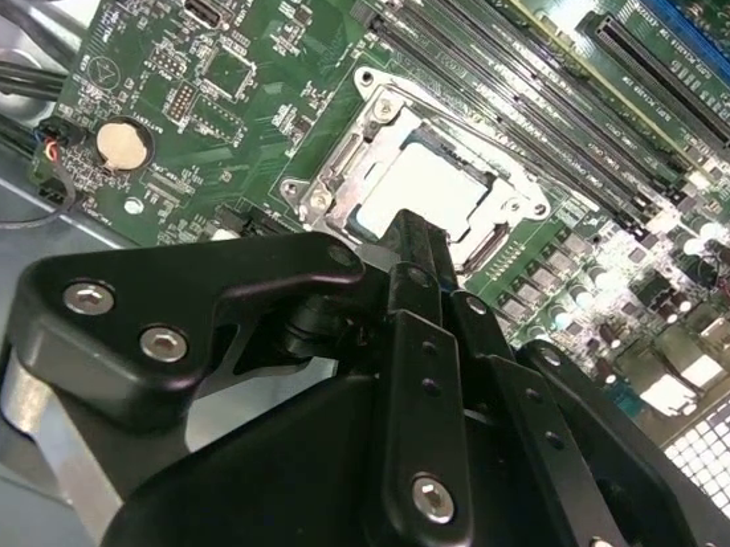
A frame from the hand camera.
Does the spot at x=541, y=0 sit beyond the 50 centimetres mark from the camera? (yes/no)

No.

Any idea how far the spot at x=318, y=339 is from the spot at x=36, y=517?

Going straight from the spot at x=318, y=339 to the spot at x=36, y=517 covers 9.4 centimetres.

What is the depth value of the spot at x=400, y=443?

The distance between the lens and the spot at x=400, y=443 is 6.9 centimetres.

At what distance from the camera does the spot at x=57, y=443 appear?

The spot at x=57, y=443 lies at roughly 7.0 centimetres from the camera.

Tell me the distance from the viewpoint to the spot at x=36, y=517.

Along the camera's viewing axis, the spot at x=36, y=517 is 13.7 centimetres out.

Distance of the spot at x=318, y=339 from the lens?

The estimated depth of the spot at x=318, y=339 from the camera is 11.1 centimetres.

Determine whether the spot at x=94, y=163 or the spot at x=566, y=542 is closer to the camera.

Between the spot at x=94, y=163 and the spot at x=566, y=542, the one that comes first in depth is the spot at x=566, y=542.

